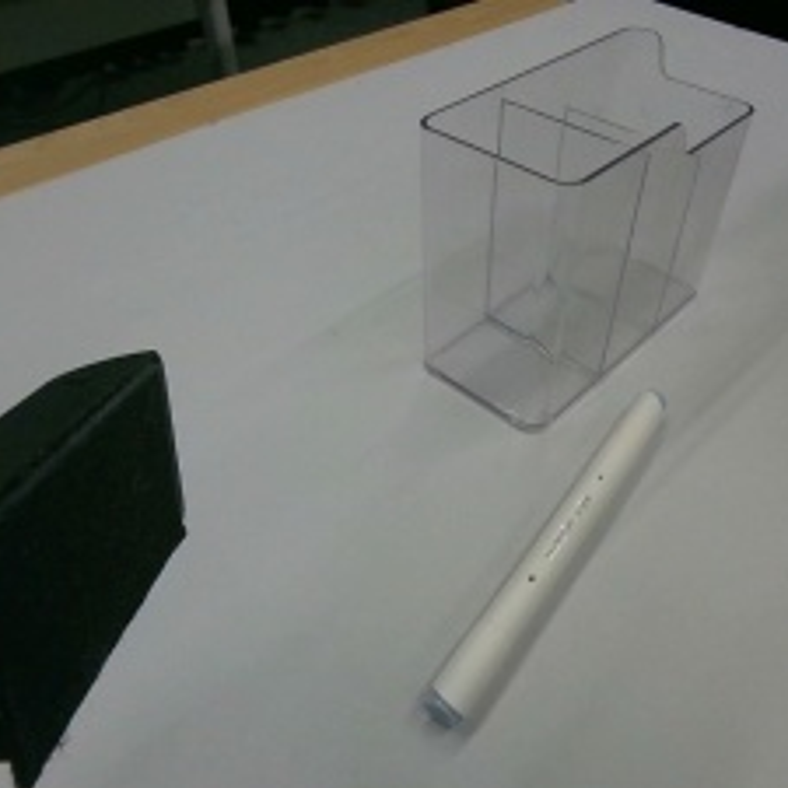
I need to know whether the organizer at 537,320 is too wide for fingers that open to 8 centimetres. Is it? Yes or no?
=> Yes.
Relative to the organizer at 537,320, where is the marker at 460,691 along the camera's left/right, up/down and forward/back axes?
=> Left by 2.6 centimetres, down by 10.6 centimetres, back by 5.0 centimetres.
